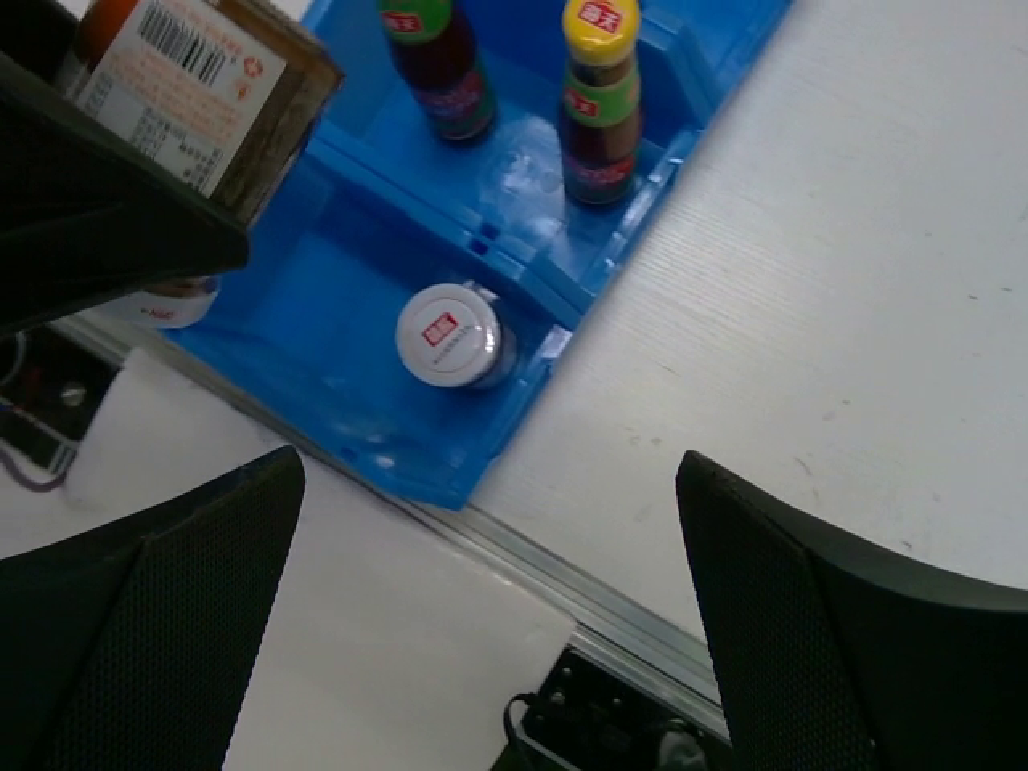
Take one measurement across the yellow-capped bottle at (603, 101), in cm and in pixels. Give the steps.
True size ≈ 3.9 cm
Edge pixels: (562, 101), (638, 101)
Size in the image = 638 - 562 = 76 px
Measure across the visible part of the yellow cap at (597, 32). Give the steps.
True size ≈ 3.1 cm
Edge pixels: (564, 32), (636, 32)
Size in the image = 636 - 564 = 72 px
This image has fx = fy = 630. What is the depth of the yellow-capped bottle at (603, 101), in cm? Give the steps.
Depth = focal length × true size / size in the image = 630 × 3.9 / 76 = 32.3 cm
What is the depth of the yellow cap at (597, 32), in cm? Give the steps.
Depth = focal length × true size / size in the image = 630 × 3.1 / 72 = 27.1 cm
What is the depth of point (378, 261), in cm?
47.6
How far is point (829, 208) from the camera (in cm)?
43.6
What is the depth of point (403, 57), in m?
0.36
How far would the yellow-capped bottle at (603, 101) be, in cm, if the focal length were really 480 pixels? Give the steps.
Depth = focal length × true size / size in the image = 480 × 3.9 / 76 = 24.6 cm
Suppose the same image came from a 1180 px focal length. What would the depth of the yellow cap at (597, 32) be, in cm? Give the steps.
Depth = focal length × true size / size in the image = 1180 × 3.1 / 72 = 50.8 cm
